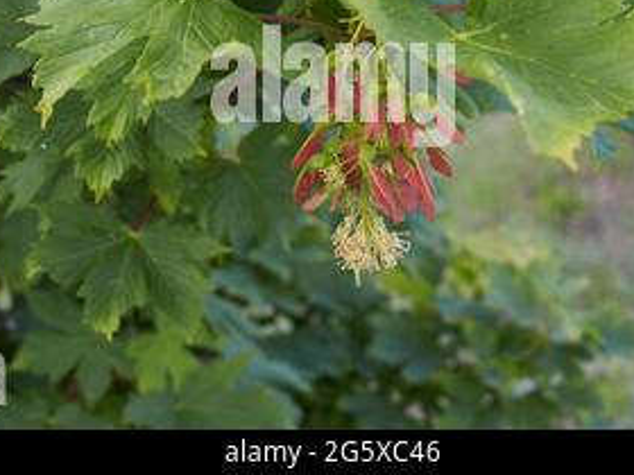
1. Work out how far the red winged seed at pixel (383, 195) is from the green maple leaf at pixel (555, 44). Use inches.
about 3.2 inches
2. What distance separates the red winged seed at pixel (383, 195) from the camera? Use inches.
about 25.8 inches
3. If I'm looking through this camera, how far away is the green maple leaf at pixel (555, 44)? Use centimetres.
about 64.2 centimetres
